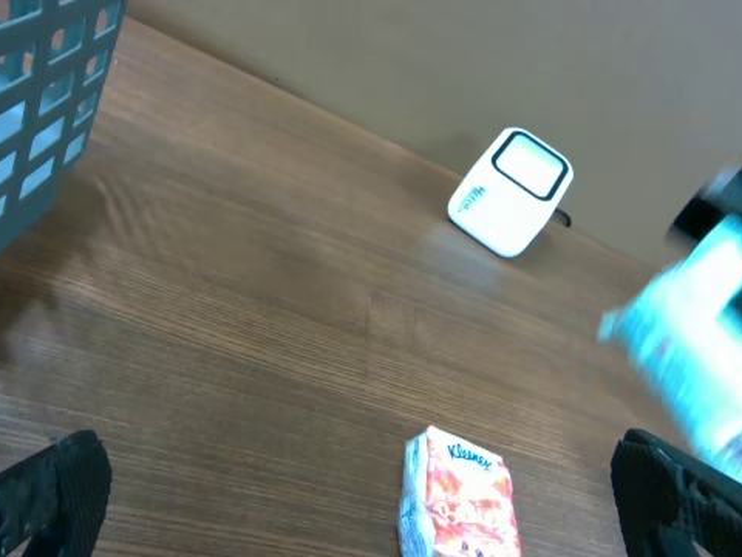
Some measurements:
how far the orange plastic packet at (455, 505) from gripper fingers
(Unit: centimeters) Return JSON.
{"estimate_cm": 16.7}
